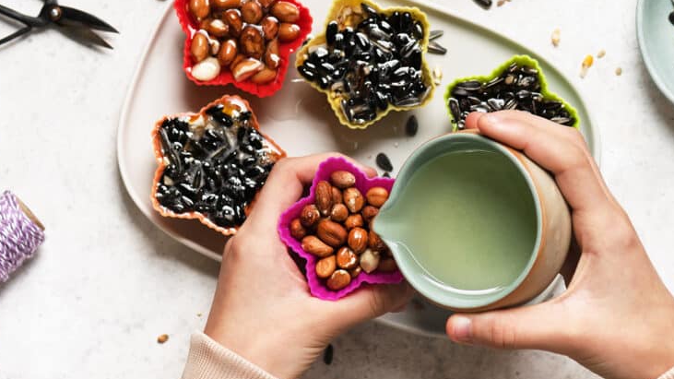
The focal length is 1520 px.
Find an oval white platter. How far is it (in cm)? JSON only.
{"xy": [310, 107], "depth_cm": 82.7}
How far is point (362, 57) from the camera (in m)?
0.793
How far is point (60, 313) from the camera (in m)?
0.838
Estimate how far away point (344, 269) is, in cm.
75.7
